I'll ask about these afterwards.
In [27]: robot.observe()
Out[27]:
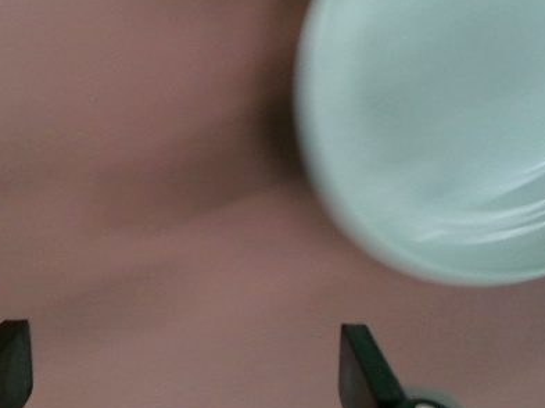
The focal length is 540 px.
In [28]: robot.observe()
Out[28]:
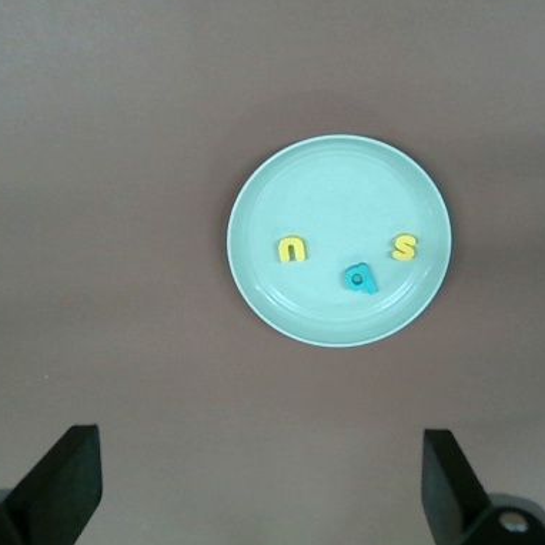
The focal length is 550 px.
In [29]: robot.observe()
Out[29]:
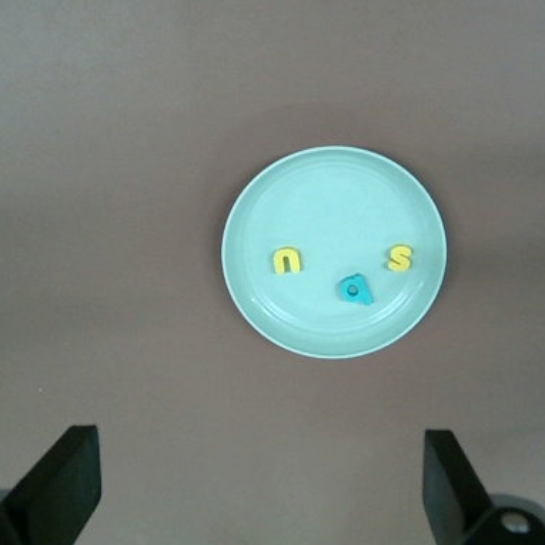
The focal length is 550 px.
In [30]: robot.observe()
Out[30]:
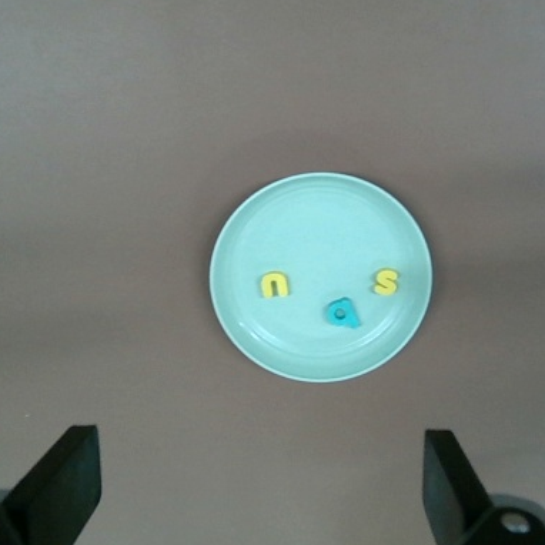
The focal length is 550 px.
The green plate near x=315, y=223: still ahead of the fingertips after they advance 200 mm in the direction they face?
Yep
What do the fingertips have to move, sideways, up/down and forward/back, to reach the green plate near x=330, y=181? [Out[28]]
Right: 38 mm, then up: 73 mm, then forward: 341 mm
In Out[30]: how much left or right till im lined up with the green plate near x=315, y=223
Right: 26 mm
